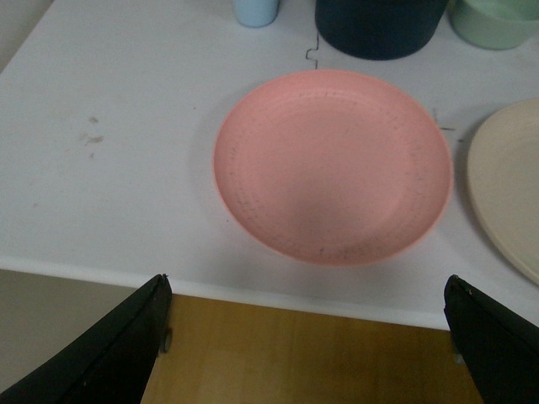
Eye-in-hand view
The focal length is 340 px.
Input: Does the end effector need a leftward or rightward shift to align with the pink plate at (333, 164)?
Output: right
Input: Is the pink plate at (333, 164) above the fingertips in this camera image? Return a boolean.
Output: true
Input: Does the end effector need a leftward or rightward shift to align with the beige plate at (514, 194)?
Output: right
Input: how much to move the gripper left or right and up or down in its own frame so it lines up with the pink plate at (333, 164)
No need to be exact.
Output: right by 6 centimetres, down by 7 centimetres
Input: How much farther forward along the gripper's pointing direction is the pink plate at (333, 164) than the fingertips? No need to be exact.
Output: 24 centimetres
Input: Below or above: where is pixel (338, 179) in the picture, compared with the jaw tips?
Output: above
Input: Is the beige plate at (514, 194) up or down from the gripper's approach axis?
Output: down
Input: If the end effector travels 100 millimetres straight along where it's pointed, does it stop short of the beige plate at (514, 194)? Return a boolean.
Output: true
